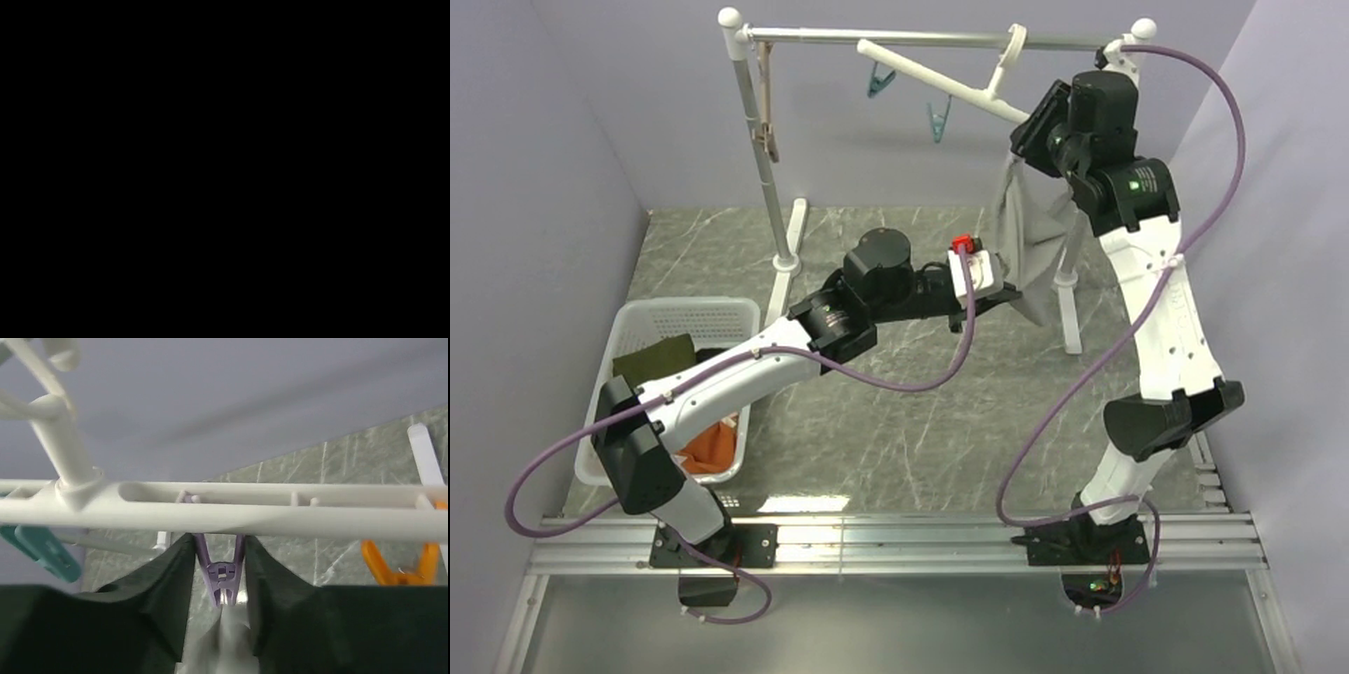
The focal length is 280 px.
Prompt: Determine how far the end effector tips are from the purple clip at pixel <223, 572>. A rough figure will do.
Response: The gap is 20 millimeters.

